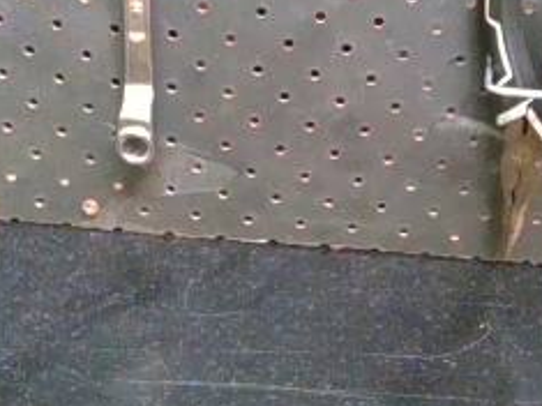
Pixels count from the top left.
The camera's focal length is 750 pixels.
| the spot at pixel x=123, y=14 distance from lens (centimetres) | 33.1 |
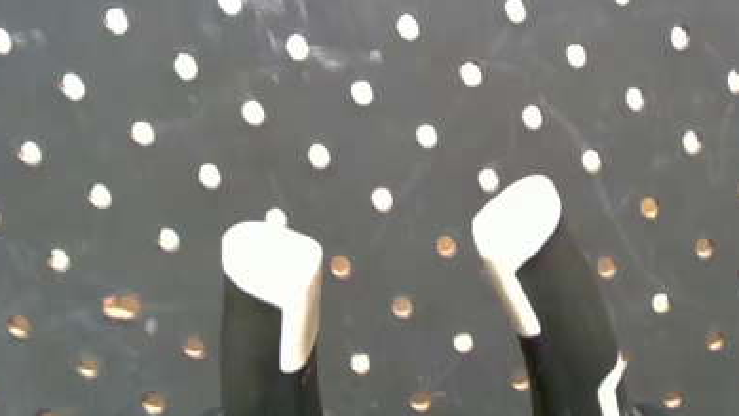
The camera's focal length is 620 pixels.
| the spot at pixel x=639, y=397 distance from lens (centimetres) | 15.4 |
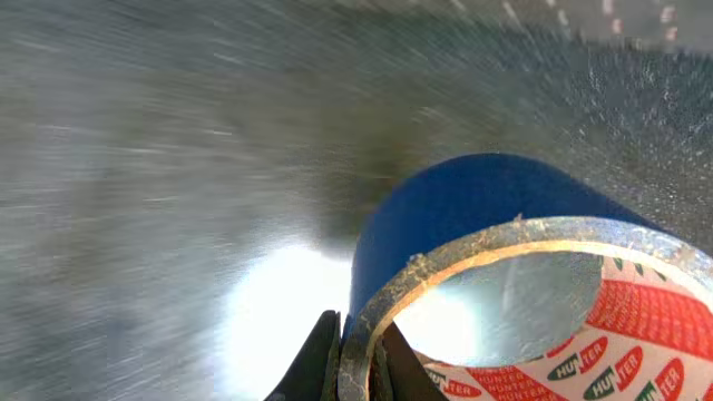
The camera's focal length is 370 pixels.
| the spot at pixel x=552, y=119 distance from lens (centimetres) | 16.9 |
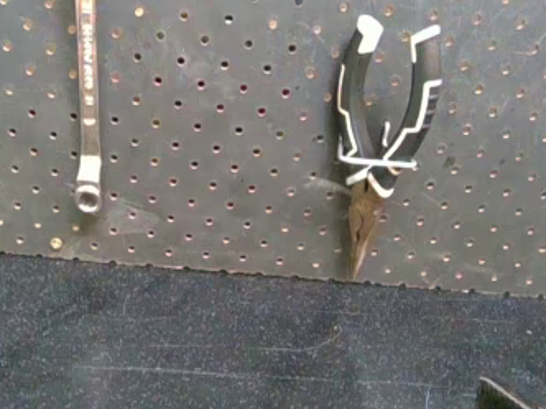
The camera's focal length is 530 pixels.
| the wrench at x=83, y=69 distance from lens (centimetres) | 30.2 |
